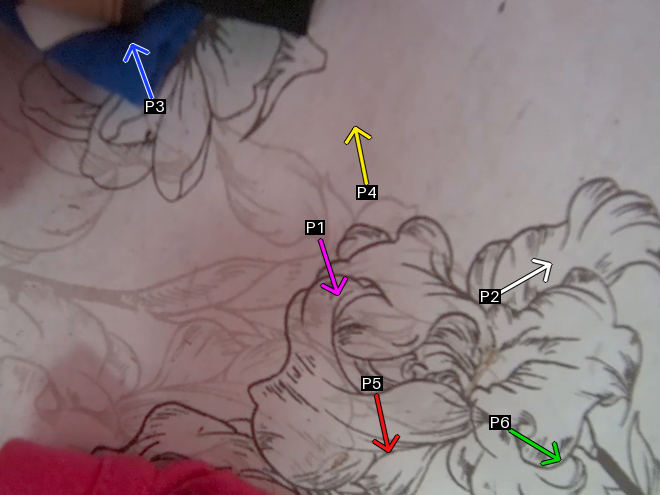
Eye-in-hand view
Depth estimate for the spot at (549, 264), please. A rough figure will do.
approx. 11cm
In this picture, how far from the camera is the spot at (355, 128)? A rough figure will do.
approx. 9cm
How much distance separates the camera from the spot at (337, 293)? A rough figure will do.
approx. 10cm
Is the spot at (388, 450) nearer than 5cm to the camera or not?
no
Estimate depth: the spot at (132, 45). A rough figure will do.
approx. 7cm
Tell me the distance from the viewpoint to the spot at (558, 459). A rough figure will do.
approx. 12cm
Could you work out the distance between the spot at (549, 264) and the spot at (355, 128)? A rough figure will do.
approx. 5cm
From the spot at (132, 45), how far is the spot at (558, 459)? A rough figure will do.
approx. 13cm
